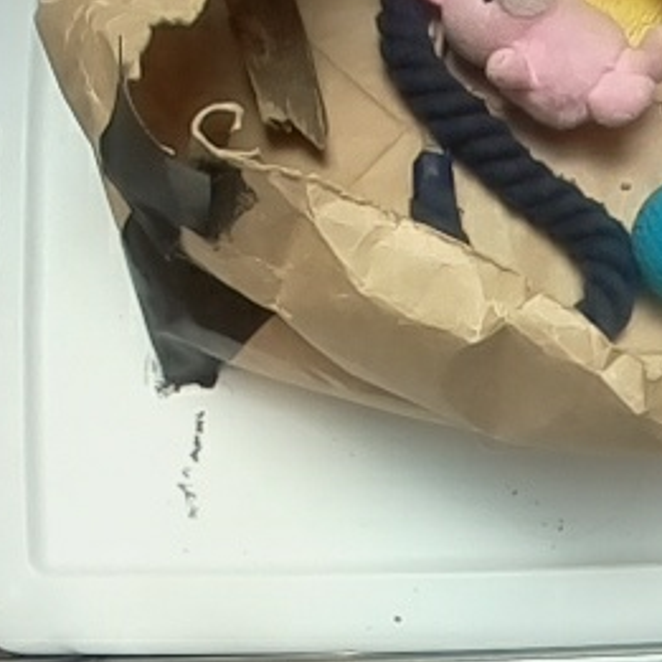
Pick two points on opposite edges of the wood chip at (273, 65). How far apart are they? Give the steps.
Real size ≈ 2.3 cm
Opposite edges: (246, 73), (309, 55)
Apparent size = sqrt((309 - 246)^2 + (73 - 55)^2) = 66 px
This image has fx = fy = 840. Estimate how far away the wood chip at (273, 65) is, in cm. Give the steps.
Distance from the camera = focal length * real size / apparent size = 840 * 2.3 / 66 = 29.3 cm
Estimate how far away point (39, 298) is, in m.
0.29
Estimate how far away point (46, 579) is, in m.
0.28
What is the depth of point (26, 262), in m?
0.29
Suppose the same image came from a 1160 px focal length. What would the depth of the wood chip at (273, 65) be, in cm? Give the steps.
Distance from the camera = focal length * real size / apparent size = 1160 * 2.3 / 66 = 40.4 cm
